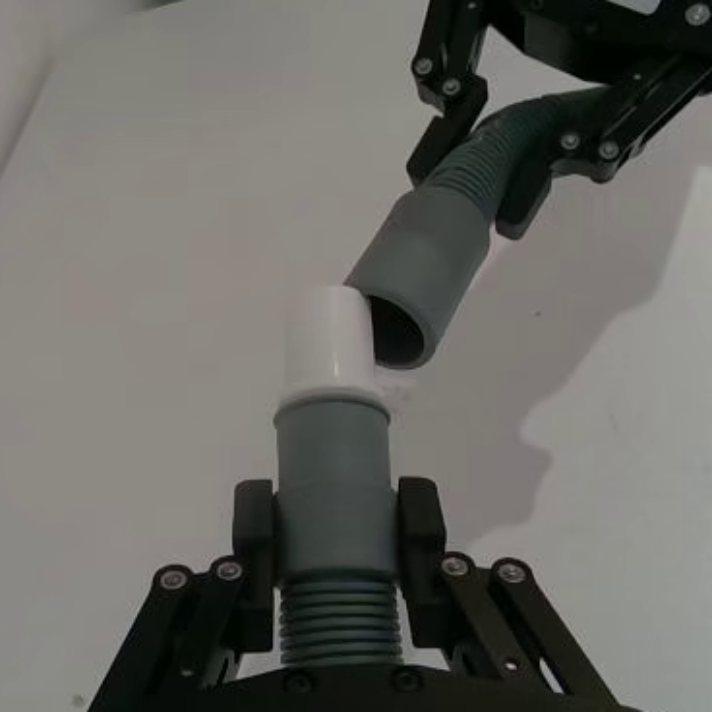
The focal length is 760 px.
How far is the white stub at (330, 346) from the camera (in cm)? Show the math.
Physical size ~ 2.0 cm
Edges: (285, 349), (372, 344)
Apparent size = sqrt((372 - 285)**2 + (349 - 344)**2) = 87 px
Distance from the camera = focal length * physical size / apparent size = 760 * 2.0 / 87 = 17.5 cm
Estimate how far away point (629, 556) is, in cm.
28.6
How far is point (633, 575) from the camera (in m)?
0.282
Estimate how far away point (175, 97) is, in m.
0.594
